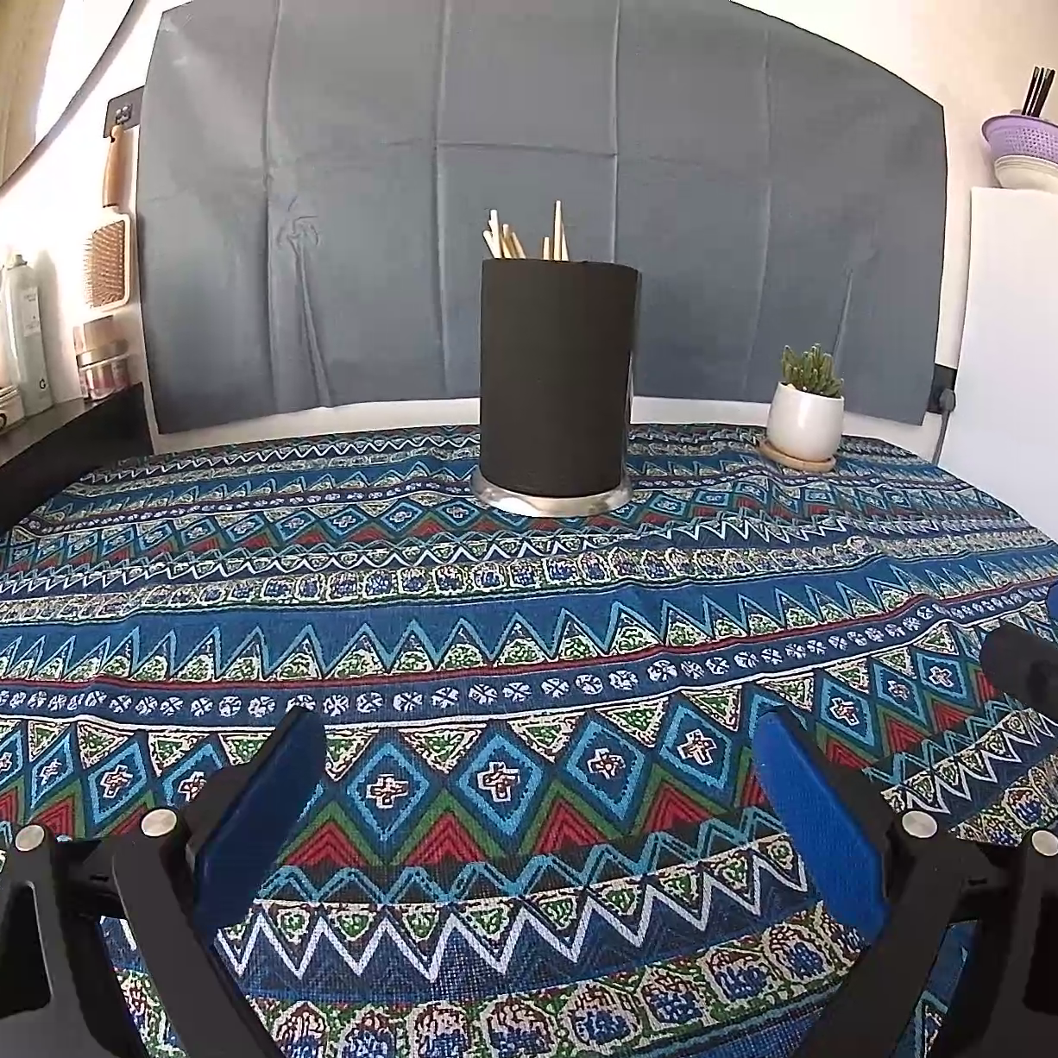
In this image, which is closer: the tall black cylindrical holder at column 555, row 321 or the white pot at column 804, row 422?

the tall black cylindrical holder

Measure the width of the tall black cylindrical holder at column 555, row 321 from the image. (Unit: cm)

9.8 cm

Find the depth of the grey cloth at column 330, row 154. (Unit: cm)

43.3 cm

